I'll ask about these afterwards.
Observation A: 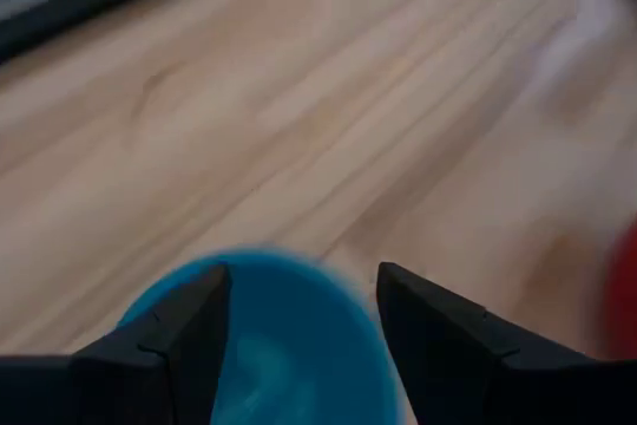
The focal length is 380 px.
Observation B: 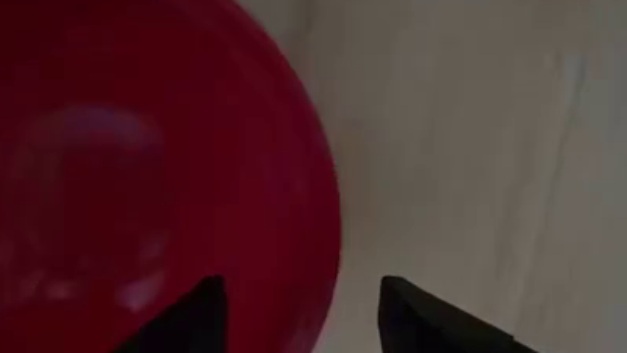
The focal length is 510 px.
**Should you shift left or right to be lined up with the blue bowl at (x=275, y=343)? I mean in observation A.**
Left

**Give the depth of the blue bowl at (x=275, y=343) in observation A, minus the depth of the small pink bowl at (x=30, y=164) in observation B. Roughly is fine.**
109 mm

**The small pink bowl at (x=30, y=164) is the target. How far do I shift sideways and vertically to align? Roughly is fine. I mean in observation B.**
76 mm to the left, 21 mm up

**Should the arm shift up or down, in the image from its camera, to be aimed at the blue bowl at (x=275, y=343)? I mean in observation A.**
Down

